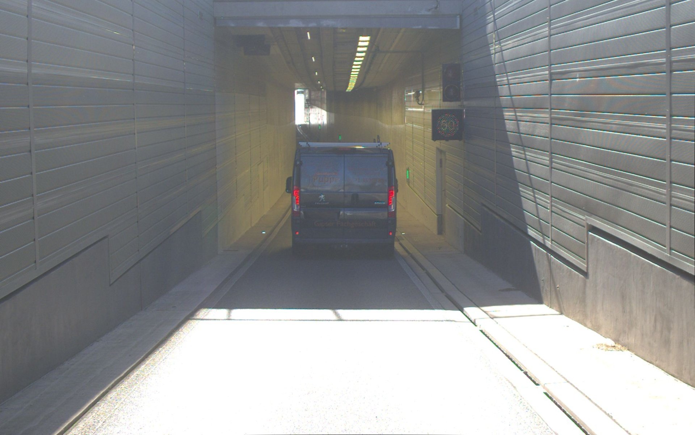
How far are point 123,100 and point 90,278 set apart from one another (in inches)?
102

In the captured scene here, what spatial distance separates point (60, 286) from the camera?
32.8ft

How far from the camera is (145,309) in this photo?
1424cm

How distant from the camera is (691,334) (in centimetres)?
932

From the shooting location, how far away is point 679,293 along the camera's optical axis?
31.5 ft

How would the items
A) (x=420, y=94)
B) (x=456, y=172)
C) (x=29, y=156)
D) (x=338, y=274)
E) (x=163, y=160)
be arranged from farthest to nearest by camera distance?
(x=420, y=94)
(x=456, y=172)
(x=338, y=274)
(x=163, y=160)
(x=29, y=156)

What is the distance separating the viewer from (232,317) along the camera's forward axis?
1400 centimetres

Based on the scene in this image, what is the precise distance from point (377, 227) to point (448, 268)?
7.70ft

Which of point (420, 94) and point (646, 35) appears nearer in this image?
point (646, 35)

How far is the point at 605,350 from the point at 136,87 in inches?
235

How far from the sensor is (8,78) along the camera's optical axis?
8558 mm

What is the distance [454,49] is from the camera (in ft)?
93.0

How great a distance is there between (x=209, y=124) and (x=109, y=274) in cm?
963

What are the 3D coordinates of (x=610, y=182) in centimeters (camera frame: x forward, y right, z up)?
(1196, 256, 29)

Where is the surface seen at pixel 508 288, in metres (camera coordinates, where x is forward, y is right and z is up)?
(17.24, 2.27, -1.04)

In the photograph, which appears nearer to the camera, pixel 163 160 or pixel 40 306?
pixel 40 306

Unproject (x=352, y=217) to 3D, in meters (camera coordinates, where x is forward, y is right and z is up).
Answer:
(23.09, 0.13, -0.09)

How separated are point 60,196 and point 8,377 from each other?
2079 millimetres

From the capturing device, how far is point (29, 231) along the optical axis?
9.04 metres

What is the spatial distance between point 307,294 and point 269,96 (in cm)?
2170

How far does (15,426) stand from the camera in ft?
25.0

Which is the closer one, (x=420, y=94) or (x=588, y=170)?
(x=588, y=170)

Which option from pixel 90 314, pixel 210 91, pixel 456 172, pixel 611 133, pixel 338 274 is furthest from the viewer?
pixel 456 172
